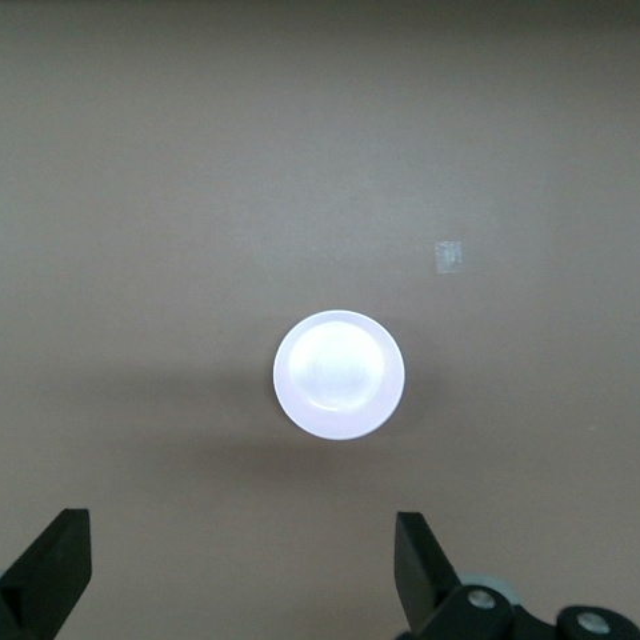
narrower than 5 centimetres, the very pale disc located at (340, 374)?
No.

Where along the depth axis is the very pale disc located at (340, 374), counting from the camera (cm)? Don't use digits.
Fifty-one centimetres.

